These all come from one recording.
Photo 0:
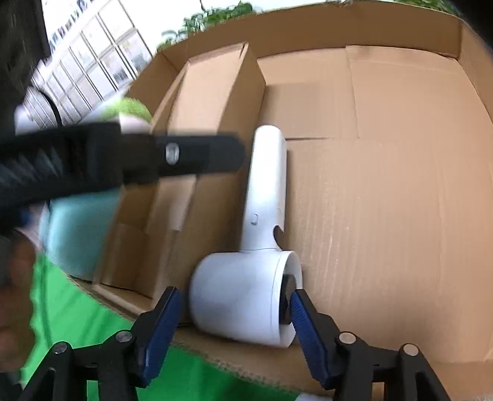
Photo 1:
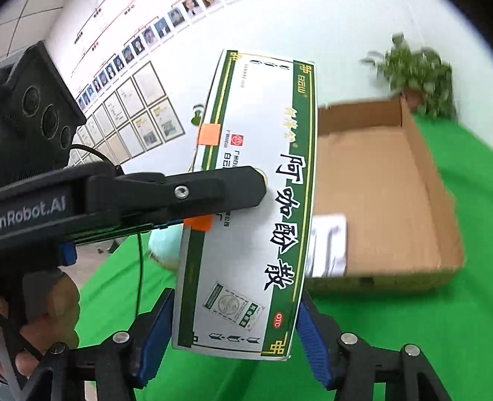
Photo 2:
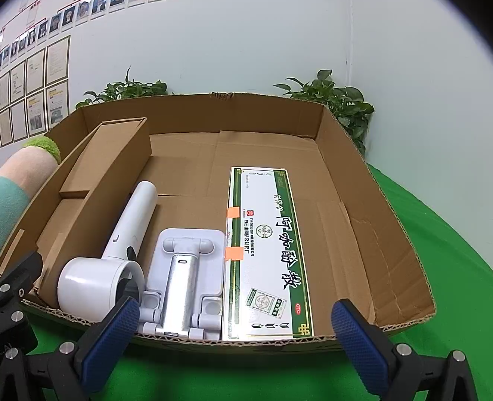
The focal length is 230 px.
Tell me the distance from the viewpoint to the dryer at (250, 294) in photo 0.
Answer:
11.5 centimetres
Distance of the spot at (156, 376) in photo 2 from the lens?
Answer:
11.1 centimetres
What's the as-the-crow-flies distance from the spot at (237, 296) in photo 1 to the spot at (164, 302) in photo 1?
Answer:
3.3 centimetres
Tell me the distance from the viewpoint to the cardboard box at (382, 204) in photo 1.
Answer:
29.5 centimetres
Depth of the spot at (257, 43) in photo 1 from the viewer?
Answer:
103.5 centimetres
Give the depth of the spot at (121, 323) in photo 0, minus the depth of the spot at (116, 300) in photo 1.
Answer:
-19.4 centimetres
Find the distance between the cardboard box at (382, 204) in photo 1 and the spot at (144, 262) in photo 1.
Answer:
48.6 centimetres
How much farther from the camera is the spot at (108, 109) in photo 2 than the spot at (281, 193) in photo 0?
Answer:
15.5 centimetres
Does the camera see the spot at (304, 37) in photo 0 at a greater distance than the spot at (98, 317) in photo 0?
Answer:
Yes
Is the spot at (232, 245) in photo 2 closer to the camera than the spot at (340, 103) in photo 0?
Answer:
Yes
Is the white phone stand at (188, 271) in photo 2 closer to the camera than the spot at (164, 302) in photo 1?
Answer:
No
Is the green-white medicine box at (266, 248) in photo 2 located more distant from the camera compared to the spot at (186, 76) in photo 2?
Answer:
No
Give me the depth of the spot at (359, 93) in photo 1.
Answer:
99.2 centimetres
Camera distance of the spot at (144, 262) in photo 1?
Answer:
47.1 centimetres
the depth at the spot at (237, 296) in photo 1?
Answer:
9.6 centimetres
